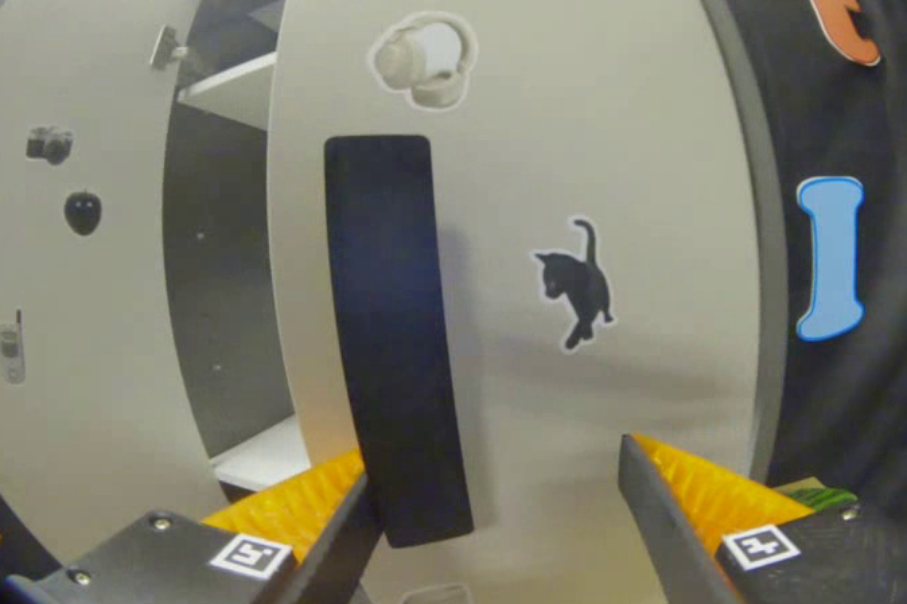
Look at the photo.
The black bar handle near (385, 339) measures 0.031m across.
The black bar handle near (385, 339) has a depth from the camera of 0.114m.
